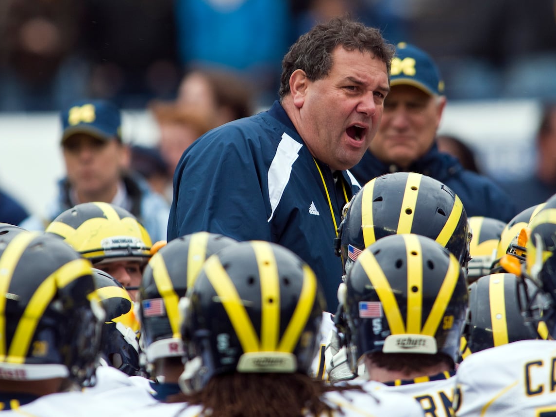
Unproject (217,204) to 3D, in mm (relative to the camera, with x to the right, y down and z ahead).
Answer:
(-273, -17, 9960)

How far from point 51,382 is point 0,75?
64.1 feet

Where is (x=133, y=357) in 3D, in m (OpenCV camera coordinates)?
(-0.63, 0.65, 9.66)

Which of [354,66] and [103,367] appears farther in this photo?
[354,66]

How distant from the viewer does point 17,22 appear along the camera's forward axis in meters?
25.2

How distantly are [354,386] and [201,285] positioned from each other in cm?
59

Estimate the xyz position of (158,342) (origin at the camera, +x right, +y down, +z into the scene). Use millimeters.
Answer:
(-408, 459, 7564)

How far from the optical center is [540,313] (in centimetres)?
806

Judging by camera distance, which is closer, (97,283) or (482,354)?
(482,354)

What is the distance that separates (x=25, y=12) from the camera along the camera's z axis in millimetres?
25205

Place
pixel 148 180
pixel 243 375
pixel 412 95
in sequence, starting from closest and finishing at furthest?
pixel 243 375, pixel 412 95, pixel 148 180

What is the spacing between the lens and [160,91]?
26.9 meters

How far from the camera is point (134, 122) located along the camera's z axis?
25781 millimetres

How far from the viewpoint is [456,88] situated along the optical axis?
85.2ft

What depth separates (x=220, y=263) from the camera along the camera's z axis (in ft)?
22.9

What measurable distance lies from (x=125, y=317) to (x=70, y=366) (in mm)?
2657

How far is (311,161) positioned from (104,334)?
184cm

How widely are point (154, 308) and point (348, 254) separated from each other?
207cm

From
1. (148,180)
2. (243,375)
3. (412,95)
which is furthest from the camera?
(148,180)

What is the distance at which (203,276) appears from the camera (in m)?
6.94

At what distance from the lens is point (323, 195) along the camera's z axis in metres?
10.8

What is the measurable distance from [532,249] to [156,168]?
13.0m

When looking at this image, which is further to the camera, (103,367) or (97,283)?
(97,283)
